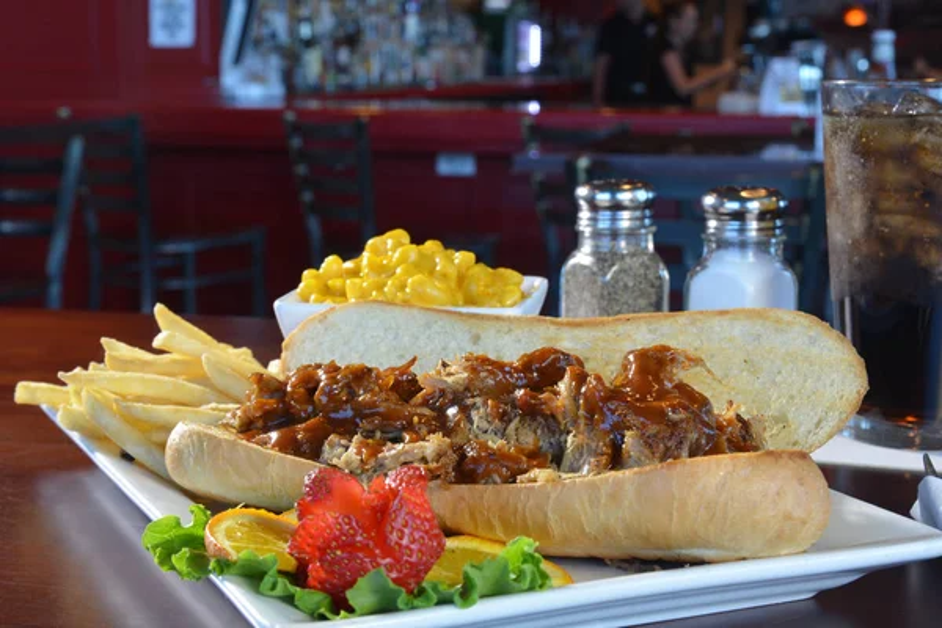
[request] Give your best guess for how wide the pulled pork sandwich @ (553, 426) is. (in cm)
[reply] 7.1 cm
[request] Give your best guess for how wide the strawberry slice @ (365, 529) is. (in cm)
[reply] 3.9 cm
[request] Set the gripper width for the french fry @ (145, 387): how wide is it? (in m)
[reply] 0.009 m
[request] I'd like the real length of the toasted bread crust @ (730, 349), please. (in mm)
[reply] 186 mm
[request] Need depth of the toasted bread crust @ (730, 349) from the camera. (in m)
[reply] 0.671 m
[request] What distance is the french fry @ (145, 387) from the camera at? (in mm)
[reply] 699 mm
